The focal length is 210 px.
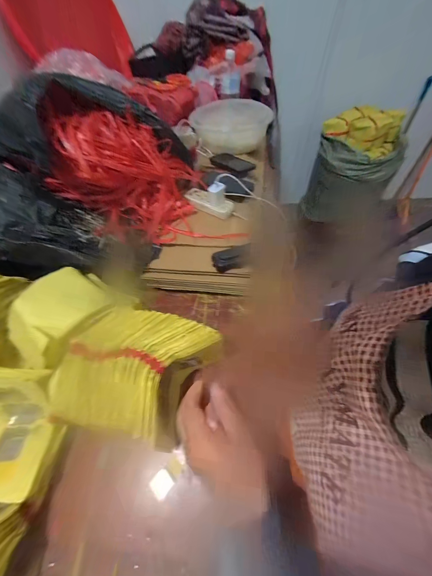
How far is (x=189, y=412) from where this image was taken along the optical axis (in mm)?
225

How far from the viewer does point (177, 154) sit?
54.7 cm

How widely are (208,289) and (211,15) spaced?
122.8cm

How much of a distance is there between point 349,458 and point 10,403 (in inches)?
19.38

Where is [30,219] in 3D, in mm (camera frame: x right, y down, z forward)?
(-372, -138, 426)

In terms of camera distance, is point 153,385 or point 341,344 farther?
point 153,385

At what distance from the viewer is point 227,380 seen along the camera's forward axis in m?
0.415

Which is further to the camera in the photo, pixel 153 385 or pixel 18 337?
pixel 18 337

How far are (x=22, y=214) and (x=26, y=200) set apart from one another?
2.8cm

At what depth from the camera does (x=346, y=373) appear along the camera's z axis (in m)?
0.188

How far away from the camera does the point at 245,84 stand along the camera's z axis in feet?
3.398

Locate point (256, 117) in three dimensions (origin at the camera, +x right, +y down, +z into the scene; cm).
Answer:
(15.7, -66.9, 83.4)

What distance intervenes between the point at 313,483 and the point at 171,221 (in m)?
0.539

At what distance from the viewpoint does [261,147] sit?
2.801ft

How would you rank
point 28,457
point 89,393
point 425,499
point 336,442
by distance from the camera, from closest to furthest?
1. point 425,499
2. point 336,442
3. point 89,393
4. point 28,457

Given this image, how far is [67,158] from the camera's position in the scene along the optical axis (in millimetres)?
426

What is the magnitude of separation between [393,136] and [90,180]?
1.709 meters

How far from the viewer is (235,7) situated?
3.112 feet

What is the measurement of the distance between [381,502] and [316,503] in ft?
0.197

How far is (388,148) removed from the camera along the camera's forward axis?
1306mm

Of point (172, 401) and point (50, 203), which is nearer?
point (172, 401)

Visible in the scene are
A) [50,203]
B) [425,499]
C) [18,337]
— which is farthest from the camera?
[50,203]

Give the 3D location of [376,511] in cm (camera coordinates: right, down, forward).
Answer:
(10.8, 15.1, 14.4)
